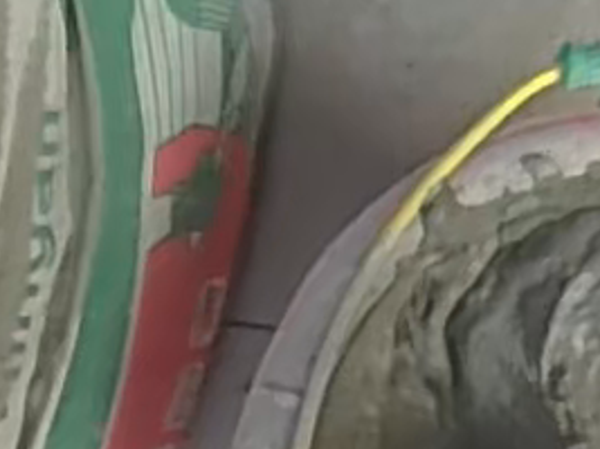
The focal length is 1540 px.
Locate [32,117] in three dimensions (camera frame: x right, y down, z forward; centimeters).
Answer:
(-8.6, -3.4, 49.5)

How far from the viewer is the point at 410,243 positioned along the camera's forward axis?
1.756ft

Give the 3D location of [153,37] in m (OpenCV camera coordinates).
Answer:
(-0.053, -0.069, 0.563)

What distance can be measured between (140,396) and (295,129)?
155mm

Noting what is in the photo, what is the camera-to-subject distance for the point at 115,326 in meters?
0.574

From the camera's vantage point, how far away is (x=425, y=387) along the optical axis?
2.167 ft

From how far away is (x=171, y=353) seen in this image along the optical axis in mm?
631

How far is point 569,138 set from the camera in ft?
1.751

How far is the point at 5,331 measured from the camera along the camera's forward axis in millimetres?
507

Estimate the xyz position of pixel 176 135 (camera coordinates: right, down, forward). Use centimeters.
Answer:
(-4.8, -3.4, 59.7)

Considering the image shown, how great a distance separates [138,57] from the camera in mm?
553

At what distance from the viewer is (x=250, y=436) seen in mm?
544

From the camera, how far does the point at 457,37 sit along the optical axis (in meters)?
0.717
